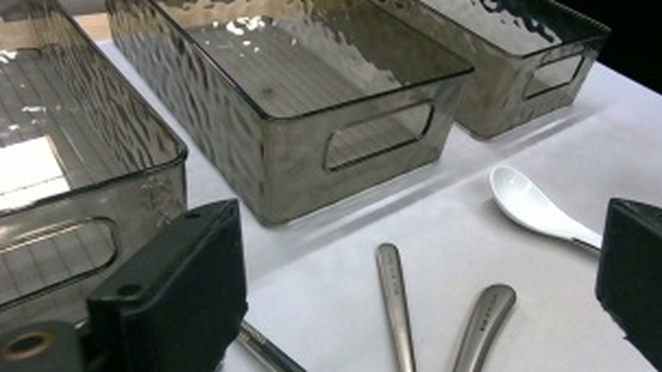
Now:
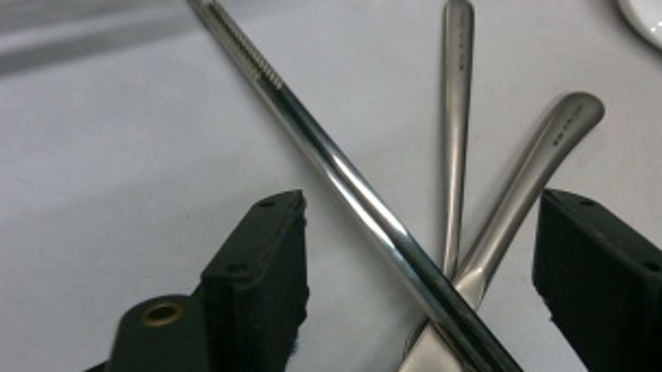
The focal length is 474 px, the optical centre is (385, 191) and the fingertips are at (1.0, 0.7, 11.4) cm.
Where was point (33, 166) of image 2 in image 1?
out of view
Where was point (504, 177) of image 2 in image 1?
[450, 366]
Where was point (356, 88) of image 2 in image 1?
[321, 328]
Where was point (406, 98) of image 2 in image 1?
[360, 326]
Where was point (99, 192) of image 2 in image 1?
out of view
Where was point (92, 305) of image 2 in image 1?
out of view
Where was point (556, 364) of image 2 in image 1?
out of view
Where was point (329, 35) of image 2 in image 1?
[296, 296]
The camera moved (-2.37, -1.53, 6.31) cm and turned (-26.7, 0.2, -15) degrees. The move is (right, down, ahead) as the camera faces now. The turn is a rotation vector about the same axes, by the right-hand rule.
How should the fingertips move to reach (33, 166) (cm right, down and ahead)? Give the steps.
Same point in image 1: out of view, so can't triangulate
Depth: about 13.1 cm
Right of the camera = (x - centre x) * depth / focal length = (33 - 385) * 13.1 / 474 = -9.7 cm
Down from the camera = (y - centre y) * depth / focal length = (166 - 191) * 13.1 / 474 = -0.7 cm
From the fingertips = (right, down, depth) - fingertips = (-9.7, -0.7, 13.1) - (1.0, 0.7, 11.4) = (-10.7, -1.4, 1.7) cm
If I closed now, would that point be between the fingertips? no
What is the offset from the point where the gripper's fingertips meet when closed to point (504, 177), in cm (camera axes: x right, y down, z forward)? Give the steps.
Same point in image 1: (450, 366)
Lens distortion: small
With the camera's turn undone = (450, 366) rotated by (26.7, -0.2, 15) degrees = (428, 150)
Shift in x = 428 - 504 = -76 px
Pixels from centre = 428 - 385 = 43 px
Depth = (focal length * move right - pixels from centre * move ahead) / shift = (474 * (-2.37) - 43 * 6.31) / (-76) = (-1123.38 - 271.33) / (-76) = -1394.71 / (-76) = 18.4 cm
Right of the camera = (x - centre x) * depth / focal length = (504 - 385) * 18.4 / 474 = 4.6 cm
Down from the camera = (y - centre y) * depth / focal length = (177 - 191) * 18.4 / 474 = -0.5 cm
From the fingertips = (right, down, depth) - fingertips = (4.6, -0.5, 18.4) - (1.0, 0.7, 11.4) = (3.6, -1.2, 7.0) cm
If I closed now, would that point be between the fingertips? no
